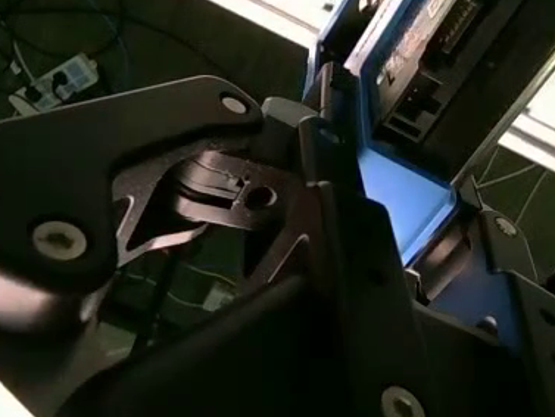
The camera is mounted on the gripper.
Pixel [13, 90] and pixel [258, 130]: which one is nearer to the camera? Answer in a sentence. Comparing pixel [13, 90] with pixel [258, 130], the nearer to the camera is pixel [258, 130].
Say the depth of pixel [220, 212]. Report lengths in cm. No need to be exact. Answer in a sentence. From where the picture was taken, pixel [220, 212] is about 11 cm away.
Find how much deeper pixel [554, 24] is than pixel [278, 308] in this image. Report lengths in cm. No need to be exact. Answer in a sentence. The depth gap between pixel [278, 308] and the farther pixel [554, 24] is 3 cm.
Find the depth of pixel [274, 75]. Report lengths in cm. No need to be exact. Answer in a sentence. Judging by eye, pixel [274, 75] is 139 cm from the camera.
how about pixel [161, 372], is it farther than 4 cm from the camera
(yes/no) yes
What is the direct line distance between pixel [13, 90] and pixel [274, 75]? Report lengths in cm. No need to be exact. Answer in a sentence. The actual distance between pixel [13, 90] and pixel [274, 75] is close to 65 cm.
